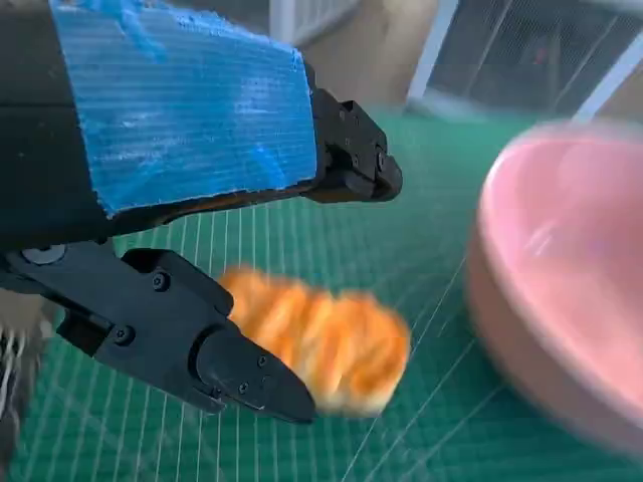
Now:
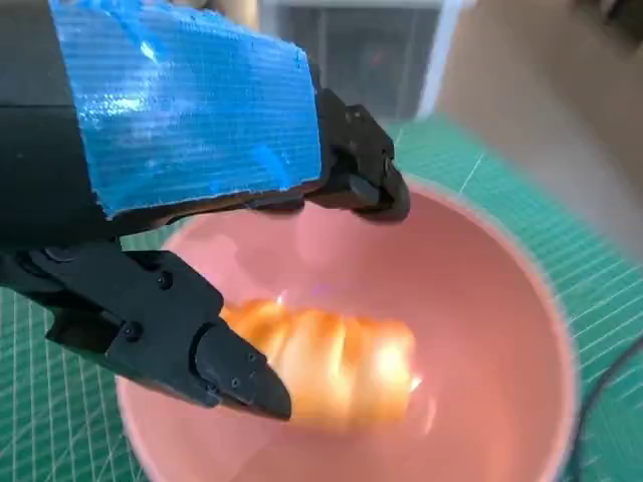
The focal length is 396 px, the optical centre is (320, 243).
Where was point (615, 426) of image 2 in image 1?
out of view
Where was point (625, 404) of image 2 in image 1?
out of view
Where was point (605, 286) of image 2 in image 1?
out of view
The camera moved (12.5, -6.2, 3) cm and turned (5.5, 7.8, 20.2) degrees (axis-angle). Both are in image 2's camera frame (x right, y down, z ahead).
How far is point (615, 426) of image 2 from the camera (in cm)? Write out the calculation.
Match in image 1: out of view, so can't triangulate
Depth ≈ 23.5 cm
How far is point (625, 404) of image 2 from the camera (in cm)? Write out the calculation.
Match in image 1: out of view, so can't triangulate
Depth ≈ 24.4 cm
